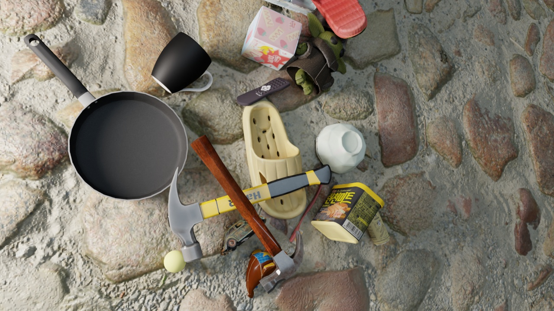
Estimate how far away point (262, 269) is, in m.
0.76
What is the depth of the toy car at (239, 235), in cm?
78.1
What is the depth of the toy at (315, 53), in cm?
87.6
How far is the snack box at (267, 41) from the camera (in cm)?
84.6
